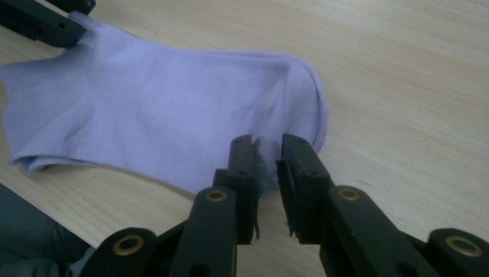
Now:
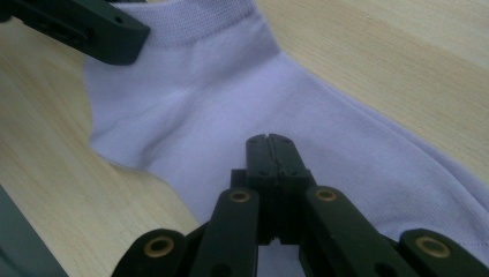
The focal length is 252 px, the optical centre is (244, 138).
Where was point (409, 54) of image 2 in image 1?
out of view
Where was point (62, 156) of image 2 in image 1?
out of view
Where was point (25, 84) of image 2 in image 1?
out of view
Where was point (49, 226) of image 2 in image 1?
out of view
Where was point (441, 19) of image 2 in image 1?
out of view
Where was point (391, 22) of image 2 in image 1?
out of view
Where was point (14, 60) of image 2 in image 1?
out of view
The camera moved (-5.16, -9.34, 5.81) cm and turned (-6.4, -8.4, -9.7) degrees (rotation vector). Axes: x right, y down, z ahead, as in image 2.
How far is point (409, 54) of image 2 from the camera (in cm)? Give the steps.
Match in image 1: out of view, so can't triangulate
Depth ≈ 11.3 cm
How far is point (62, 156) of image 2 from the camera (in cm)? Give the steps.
Match in image 1: out of view, so can't triangulate
Depth ≈ 14.0 cm
